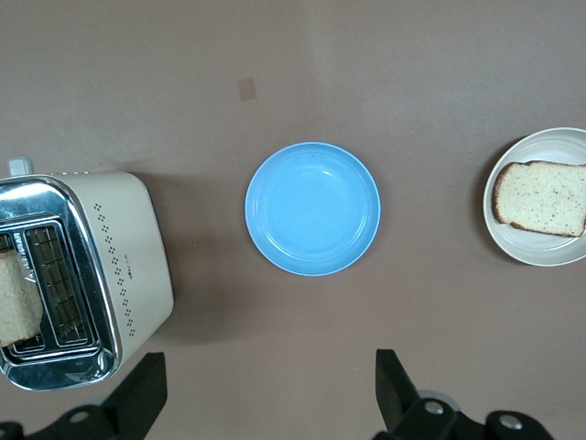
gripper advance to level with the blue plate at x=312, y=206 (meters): 0.379
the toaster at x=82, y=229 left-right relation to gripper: left
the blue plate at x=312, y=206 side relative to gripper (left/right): right
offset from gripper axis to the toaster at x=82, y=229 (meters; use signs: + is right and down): [-0.221, -0.037]
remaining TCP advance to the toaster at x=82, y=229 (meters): 0.222
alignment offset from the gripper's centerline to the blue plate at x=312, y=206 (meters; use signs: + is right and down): [0.035, -0.055]
